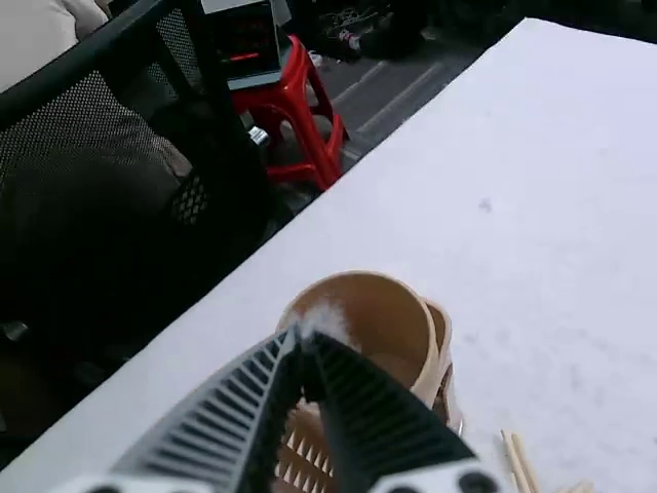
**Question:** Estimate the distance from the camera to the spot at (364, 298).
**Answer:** Approximately 9.3 in

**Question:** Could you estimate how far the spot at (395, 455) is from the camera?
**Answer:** Approximately 3.3 in

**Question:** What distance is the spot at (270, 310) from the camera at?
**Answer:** Approximately 15.8 in

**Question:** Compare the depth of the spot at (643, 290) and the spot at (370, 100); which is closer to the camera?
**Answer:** The spot at (643, 290)

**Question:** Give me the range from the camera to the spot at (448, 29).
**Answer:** Approximately 62.9 in

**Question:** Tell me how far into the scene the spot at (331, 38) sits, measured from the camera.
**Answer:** Approximately 65.5 in

